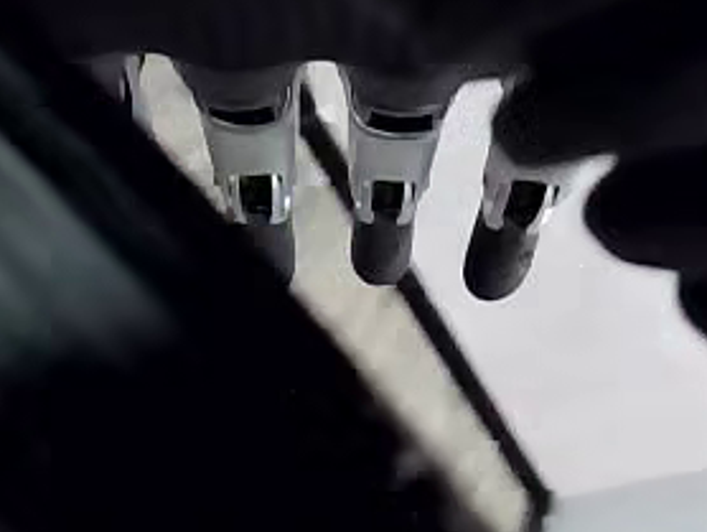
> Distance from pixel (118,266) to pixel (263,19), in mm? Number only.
30
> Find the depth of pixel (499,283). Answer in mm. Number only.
196
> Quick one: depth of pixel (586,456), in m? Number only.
1.32
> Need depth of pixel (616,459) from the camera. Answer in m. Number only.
1.27
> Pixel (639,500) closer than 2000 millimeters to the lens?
Yes
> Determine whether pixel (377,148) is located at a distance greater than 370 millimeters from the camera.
No
